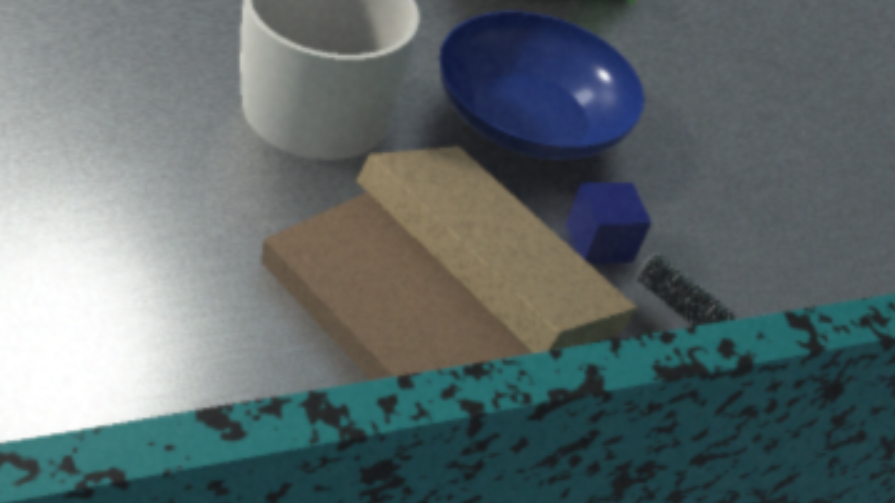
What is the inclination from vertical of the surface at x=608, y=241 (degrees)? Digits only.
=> 0
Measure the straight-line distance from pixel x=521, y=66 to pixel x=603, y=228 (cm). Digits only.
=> 17
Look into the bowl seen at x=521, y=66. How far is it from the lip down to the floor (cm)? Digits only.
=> 3
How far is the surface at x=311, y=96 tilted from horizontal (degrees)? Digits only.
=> 88
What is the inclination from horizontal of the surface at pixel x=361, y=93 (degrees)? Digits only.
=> 88
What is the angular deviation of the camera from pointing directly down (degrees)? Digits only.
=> 45
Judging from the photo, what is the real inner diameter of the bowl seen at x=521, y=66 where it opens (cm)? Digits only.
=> 12
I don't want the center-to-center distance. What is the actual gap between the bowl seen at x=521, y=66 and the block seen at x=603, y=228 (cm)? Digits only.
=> 3
